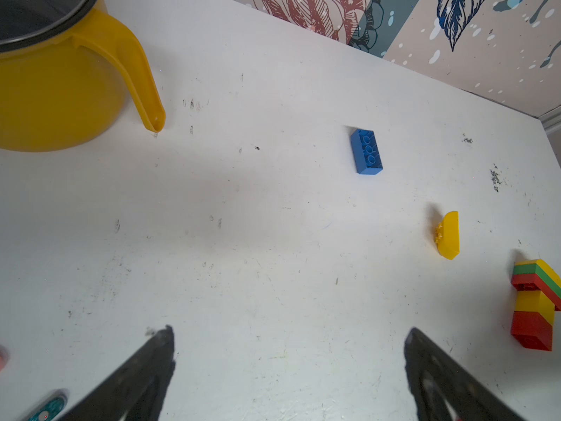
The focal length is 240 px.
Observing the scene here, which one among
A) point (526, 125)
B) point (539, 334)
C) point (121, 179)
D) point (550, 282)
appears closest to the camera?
point (121, 179)

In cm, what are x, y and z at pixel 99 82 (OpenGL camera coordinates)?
(-15.8, 10.5, -21.0)

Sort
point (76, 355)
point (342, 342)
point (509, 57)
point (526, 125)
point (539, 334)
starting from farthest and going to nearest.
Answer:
point (526, 125)
point (509, 57)
point (539, 334)
point (342, 342)
point (76, 355)

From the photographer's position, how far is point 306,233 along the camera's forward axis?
0.994 feet

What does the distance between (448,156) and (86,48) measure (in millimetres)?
544

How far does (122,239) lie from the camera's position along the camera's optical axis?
23.9 cm

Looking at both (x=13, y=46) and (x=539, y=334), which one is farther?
(x=539, y=334)

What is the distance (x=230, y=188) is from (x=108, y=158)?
12.9 cm

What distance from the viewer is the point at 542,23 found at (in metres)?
0.442

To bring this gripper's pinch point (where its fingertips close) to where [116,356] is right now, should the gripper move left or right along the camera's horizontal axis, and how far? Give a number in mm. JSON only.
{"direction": "left", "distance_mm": 145}

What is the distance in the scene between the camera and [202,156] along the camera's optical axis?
0.290m

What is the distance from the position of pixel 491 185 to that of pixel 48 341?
68.5 centimetres

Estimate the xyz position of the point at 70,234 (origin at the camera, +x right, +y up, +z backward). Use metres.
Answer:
(-0.196, -0.021, -0.227)

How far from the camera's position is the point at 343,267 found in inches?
12.01

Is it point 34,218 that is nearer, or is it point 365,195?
point 34,218

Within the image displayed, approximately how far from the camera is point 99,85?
0.692 ft

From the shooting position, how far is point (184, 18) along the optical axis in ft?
1.137

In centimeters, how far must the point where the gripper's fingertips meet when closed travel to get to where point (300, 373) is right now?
19.3

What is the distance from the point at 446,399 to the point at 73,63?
0.914 feet

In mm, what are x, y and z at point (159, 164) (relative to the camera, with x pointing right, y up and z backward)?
(-137, 49, -272)

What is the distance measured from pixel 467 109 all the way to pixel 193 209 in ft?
2.033

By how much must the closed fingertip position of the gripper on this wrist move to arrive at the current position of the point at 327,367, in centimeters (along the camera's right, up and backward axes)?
(4.9, -11.3, -16.6)

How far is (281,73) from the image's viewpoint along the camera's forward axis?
0.374m

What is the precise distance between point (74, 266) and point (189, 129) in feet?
0.576

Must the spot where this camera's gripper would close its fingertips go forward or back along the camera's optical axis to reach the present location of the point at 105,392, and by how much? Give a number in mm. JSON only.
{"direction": "back", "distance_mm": 29}

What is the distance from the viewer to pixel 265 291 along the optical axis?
26.6 cm

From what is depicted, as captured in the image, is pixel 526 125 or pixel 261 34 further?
pixel 526 125
